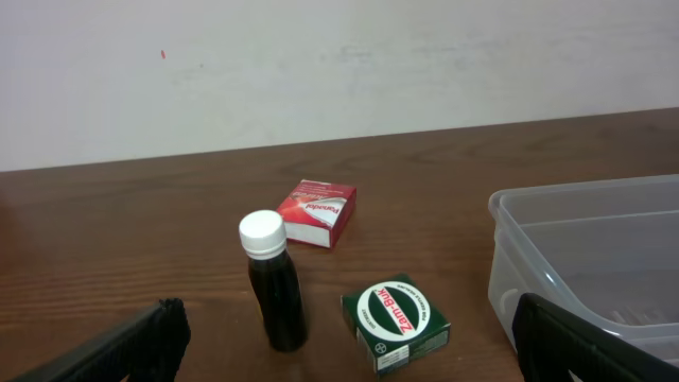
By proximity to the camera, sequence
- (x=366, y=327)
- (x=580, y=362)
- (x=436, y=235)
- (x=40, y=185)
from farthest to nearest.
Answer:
(x=40, y=185) > (x=436, y=235) > (x=366, y=327) > (x=580, y=362)

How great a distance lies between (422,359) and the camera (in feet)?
0.837

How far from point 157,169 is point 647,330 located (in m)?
0.615

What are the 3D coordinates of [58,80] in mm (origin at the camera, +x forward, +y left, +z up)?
(529, 442, 173)

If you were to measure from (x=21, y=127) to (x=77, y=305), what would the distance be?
1.394 ft

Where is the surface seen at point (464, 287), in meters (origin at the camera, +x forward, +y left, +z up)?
(0.313, -0.110, -0.087)

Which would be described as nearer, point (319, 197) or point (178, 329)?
point (178, 329)

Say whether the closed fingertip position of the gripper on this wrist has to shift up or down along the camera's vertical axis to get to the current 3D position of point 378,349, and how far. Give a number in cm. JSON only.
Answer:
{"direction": "down", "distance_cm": 7.6}

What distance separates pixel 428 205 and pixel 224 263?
0.246m

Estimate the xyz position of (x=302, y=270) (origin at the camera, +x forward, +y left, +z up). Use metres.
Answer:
(0.345, 0.040, -0.078)

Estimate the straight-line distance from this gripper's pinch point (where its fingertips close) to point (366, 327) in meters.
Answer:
0.171

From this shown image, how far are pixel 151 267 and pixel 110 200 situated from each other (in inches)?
7.77

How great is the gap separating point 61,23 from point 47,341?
1.466 feet

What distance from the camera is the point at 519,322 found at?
0.093 metres

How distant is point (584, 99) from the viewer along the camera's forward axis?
1.987 ft

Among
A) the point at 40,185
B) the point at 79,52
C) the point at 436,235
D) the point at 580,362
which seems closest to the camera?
the point at 580,362

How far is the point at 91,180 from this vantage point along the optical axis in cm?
54.6

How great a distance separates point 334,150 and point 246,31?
0.738ft

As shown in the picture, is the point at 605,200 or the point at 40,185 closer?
the point at 605,200

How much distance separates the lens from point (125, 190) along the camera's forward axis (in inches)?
20.12

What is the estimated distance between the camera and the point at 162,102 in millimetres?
558

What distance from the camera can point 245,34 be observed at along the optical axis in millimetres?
515

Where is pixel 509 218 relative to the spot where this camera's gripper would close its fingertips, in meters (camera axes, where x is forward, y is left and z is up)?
(0.141, -0.116, 0.016)

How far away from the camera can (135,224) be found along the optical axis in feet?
1.426

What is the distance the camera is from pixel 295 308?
0.826 feet

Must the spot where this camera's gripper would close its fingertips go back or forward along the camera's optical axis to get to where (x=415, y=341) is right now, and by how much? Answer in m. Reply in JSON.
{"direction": "forward", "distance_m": 0.146}

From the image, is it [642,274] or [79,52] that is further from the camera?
[79,52]
